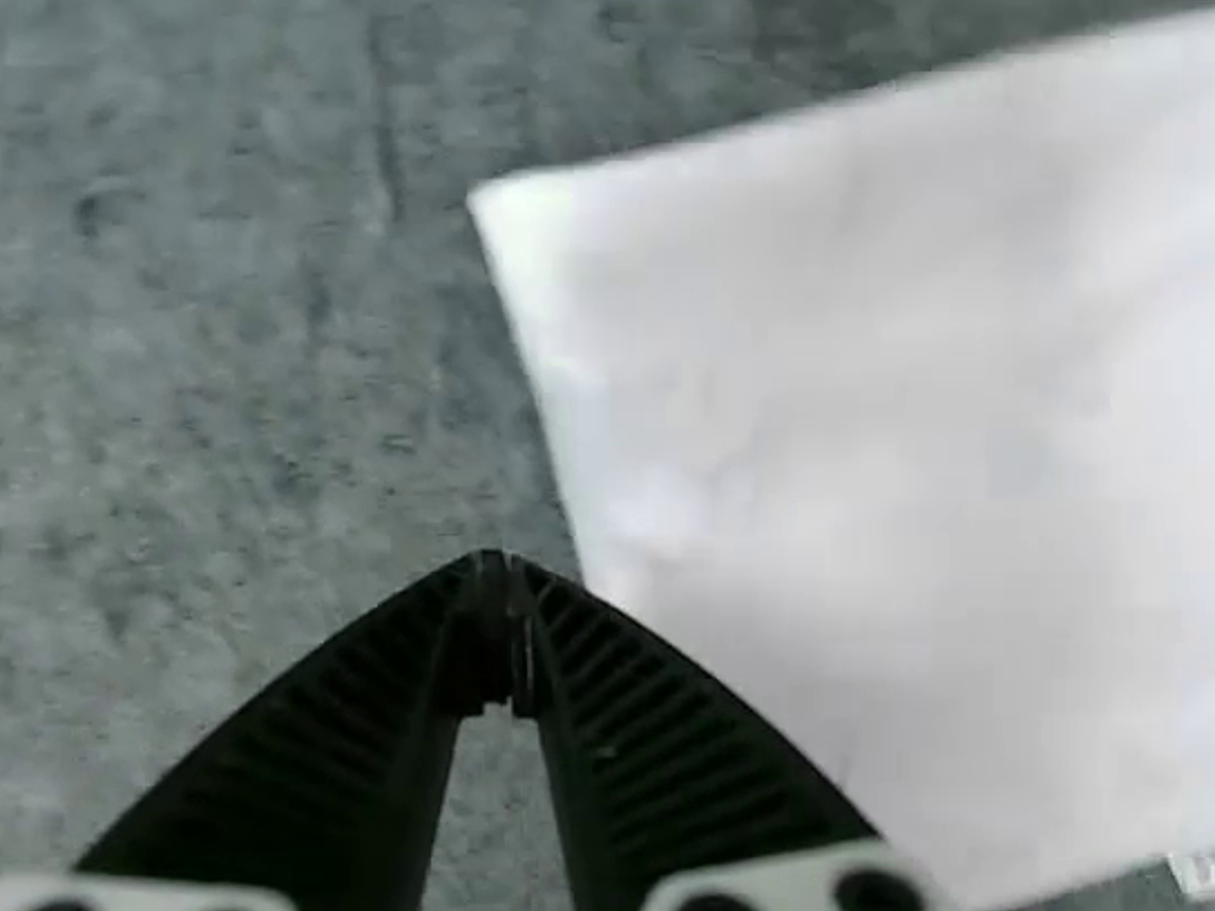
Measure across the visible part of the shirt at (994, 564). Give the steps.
Actual size ≈ 16.5 cm
Endpoints: (876, 89), (1074, 887)
Size in pixels = √((1074 − 876)² + (887 − 89)²) = 822 px
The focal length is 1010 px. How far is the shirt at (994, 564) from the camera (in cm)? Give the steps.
Distance from the camera = focal length × actual size / size in pixels = 1010 × 16.5 / 822 = 20.3 cm
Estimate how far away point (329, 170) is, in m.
0.180
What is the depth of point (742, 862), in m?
0.080
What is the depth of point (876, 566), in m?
0.195
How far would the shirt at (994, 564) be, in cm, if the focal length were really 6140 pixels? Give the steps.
Distance from the camera = focal length × actual size / size in pixels = 6140 × 16.5 / 822 = 123.2 cm
